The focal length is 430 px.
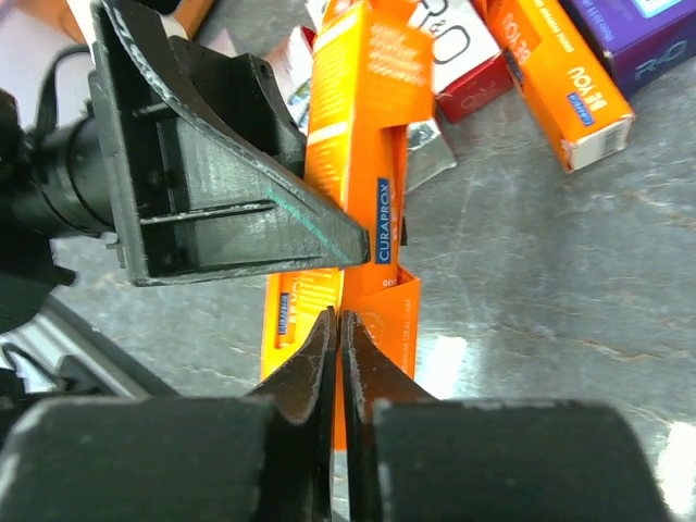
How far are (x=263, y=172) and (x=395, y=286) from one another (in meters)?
0.07

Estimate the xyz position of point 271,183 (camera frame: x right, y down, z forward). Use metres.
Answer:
(-0.025, -0.027, 0.143)

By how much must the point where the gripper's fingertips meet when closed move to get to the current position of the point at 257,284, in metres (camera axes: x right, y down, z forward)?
(-0.076, -0.001, 0.225)

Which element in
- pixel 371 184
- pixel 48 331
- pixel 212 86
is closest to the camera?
pixel 371 184

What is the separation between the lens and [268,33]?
1.441 ft

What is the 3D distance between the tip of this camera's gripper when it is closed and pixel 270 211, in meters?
0.04

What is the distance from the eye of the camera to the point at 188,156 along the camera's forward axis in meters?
0.15

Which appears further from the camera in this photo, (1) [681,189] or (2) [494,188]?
(2) [494,188]

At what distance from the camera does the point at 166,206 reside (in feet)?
0.52

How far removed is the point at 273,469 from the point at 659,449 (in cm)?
24.9

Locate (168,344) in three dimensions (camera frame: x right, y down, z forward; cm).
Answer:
(-17.7, 8.2, 42.1)

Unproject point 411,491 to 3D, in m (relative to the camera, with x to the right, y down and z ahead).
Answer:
(0.005, 0.016, 0.030)

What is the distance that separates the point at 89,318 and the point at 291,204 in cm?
47.6

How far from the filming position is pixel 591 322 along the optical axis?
0.24 meters

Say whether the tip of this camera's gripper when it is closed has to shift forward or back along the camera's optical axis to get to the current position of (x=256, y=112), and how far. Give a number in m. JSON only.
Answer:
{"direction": "forward", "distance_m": 0.055}

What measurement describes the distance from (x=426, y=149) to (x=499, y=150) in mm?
52

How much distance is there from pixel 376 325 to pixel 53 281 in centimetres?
18.7

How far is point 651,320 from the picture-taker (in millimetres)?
221

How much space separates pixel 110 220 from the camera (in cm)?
19.5

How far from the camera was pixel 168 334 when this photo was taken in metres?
0.42

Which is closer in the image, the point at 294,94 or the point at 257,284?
the point at 294,94

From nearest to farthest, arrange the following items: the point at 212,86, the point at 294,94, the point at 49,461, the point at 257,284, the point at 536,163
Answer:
the point at 49,461, the point at 212,86, the point at 536,163, the point at 294,94, the point at 257,284

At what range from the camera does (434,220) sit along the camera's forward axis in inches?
11.74

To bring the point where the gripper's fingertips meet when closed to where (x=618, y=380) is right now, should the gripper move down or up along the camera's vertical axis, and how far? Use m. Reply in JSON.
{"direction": "down", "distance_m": 0.042}

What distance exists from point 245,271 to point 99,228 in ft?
0.34

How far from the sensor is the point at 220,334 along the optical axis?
38.5cm

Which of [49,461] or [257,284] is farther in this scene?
[257,284]
